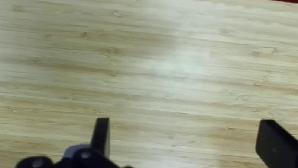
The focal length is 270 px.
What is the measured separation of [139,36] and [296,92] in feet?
0.68

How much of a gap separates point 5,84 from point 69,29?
103 millimetres

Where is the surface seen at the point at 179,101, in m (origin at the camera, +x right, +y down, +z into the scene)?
(0.038, 0.022, 0.341)

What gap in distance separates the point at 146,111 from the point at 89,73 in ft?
0.28

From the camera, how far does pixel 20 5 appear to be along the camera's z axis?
296 mm

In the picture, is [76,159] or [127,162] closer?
[76,159]

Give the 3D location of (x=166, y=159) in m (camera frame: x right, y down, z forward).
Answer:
(0.023, 0.100, 0.362)

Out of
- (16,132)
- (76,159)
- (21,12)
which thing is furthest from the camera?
(16,132)

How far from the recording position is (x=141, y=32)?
0.31 m

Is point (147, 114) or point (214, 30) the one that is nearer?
point (214, 30)

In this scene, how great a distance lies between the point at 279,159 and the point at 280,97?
0.762ft

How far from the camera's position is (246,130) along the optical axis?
359 millimetres

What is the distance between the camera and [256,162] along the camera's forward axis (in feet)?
1.22

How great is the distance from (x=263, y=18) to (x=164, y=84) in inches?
5.25

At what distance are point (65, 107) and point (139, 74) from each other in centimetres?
10.1

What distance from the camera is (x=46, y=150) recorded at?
346 millimetres

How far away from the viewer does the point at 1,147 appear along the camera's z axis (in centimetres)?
34.0

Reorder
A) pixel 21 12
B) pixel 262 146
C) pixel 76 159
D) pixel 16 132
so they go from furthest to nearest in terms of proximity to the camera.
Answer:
1. pixel 16 132
2. pixel 21 12
3. pixel 262 146
4. pixel 76 159

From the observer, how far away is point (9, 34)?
0.30m

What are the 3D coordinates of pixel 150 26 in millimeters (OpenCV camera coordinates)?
(2, -65, 314)

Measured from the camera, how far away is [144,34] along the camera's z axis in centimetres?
31.5

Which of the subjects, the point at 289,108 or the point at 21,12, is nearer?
the point at 21,12

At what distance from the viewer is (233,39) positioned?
32.5 cm
